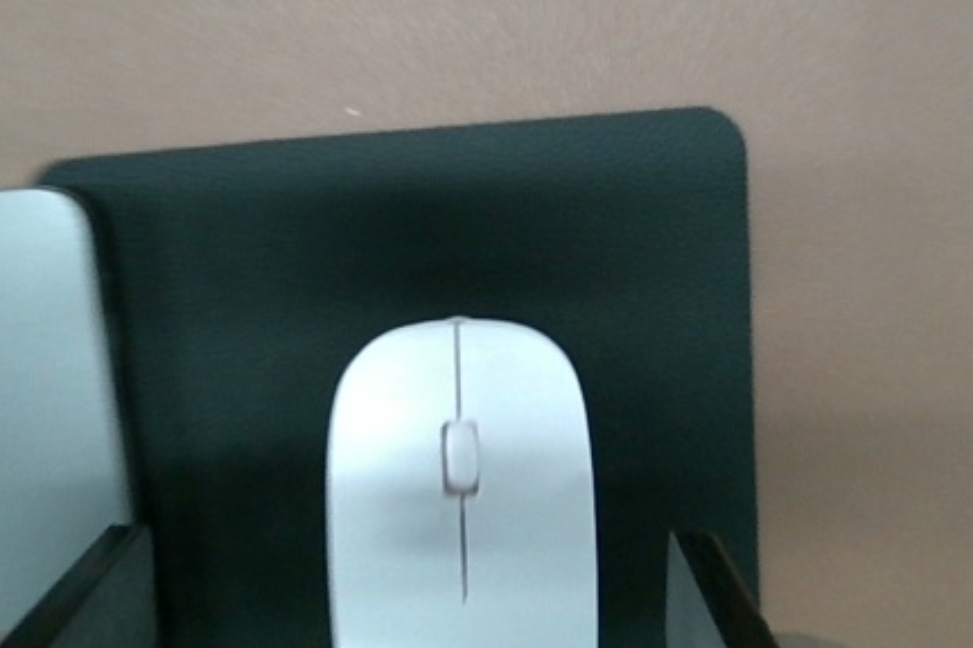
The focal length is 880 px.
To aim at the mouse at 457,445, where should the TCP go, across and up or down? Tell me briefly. Just 8mm right and 10mm up.
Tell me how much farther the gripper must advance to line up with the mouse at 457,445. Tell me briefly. Roughly 28mm.
